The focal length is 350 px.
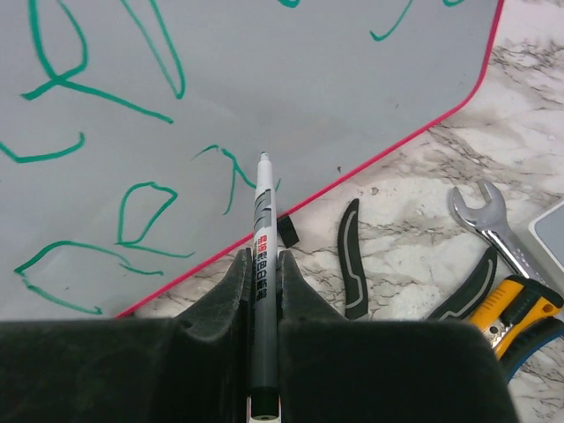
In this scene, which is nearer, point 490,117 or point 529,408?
point 529,408

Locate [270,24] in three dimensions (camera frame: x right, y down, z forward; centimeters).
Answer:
(-0.7, -9.1, 16.4)

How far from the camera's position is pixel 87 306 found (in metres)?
0.234

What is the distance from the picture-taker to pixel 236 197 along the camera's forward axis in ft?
0.767

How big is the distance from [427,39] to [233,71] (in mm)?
133

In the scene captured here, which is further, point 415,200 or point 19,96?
point 415,200

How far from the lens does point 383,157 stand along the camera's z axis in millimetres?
306

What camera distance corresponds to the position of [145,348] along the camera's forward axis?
37mm

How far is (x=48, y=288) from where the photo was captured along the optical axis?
20.7cm

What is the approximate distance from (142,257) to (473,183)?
0.272m

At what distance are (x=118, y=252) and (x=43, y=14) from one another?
0.134 m

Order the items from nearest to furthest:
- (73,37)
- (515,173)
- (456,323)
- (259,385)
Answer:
1. (456,323)
2. (259,385)
3. (73,37)
4. (515,173)

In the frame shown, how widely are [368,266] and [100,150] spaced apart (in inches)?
8.20

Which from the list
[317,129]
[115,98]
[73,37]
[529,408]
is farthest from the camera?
[529,408]

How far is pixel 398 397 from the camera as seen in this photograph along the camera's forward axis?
0.099 feet

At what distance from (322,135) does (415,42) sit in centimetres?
8.1

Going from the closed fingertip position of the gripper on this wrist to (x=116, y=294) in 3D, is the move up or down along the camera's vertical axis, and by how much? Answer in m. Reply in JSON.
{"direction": "down", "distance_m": 0.037}

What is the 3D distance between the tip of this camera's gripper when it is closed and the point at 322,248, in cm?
14.2

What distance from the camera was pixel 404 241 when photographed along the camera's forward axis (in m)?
0.285

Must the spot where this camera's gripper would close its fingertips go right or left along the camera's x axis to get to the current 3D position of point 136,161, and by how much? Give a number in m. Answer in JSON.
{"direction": "left", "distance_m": 0.071}

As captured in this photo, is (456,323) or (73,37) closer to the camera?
(456,323)

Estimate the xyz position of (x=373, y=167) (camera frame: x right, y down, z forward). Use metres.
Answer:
(0.078, -0.041, 0.303)

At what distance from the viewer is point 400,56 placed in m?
0.219

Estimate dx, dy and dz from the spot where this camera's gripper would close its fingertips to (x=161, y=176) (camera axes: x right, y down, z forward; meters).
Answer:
(-0.063, -0.040, 0.044)

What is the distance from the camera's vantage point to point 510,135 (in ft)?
1.009

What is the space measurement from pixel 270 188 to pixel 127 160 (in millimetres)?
75

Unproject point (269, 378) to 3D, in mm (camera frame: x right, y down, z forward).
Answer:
(-4, 45, 94)
